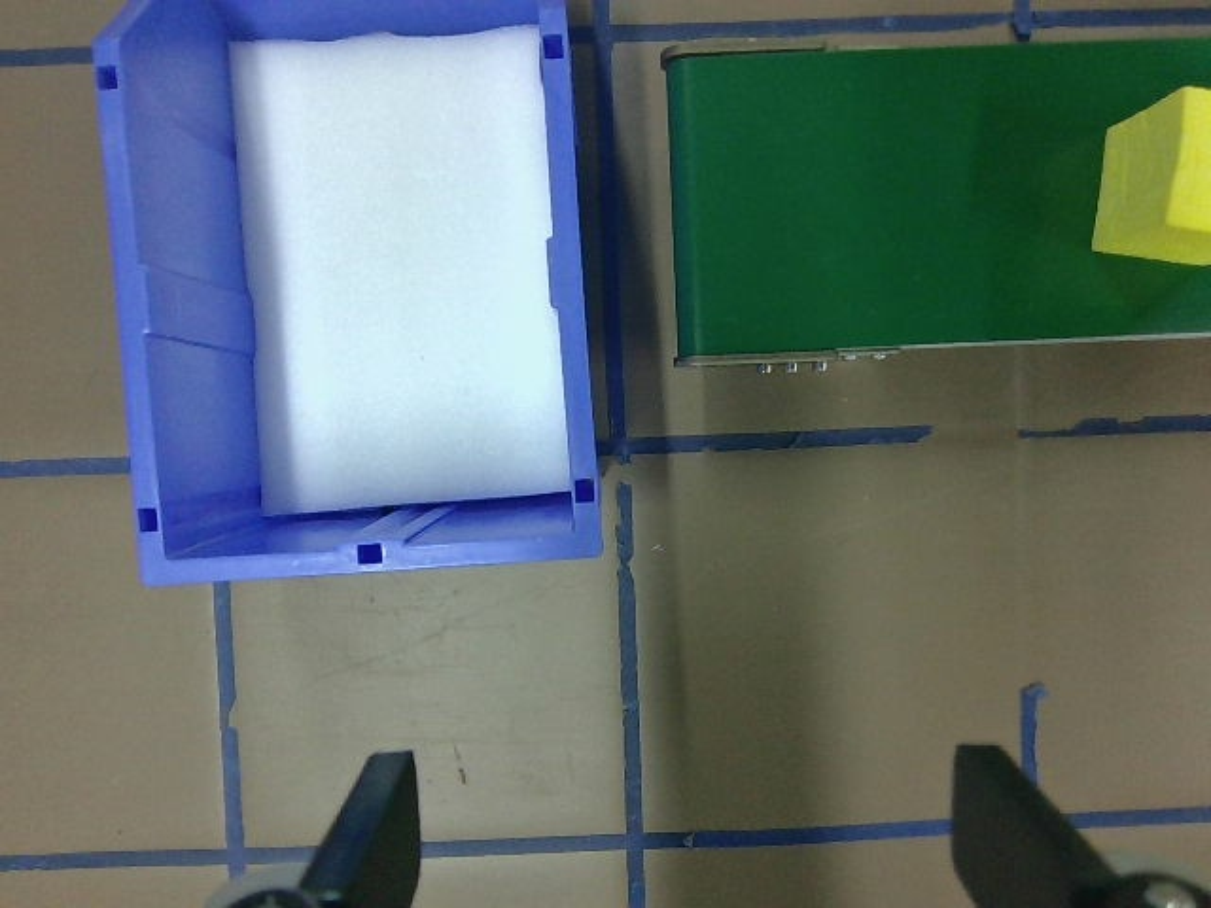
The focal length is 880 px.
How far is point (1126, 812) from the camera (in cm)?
53.0
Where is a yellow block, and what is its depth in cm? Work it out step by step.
Position in the image: (1155, 199)
Endpoints: (1151, 106), (1151, 258)
Span in pixels = 258 - 106 = 152 px
Actual span ≈ 7.0 cm
Distance = focal length · actual span / span in pixels = 880 · 7.0 / 152 = 40.5 cm
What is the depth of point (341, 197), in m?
0.478
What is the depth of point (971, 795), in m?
0.133
